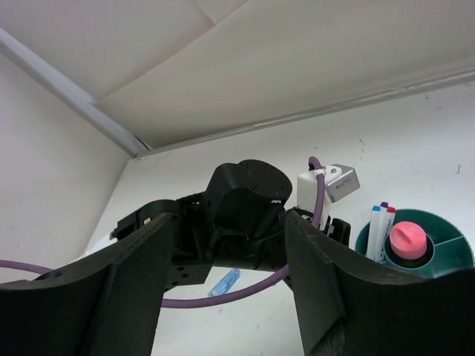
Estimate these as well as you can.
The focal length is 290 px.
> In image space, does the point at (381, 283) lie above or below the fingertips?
below
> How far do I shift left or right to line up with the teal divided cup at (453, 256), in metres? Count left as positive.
-0.326
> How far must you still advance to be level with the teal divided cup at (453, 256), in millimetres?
108
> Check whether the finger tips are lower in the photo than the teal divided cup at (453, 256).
no
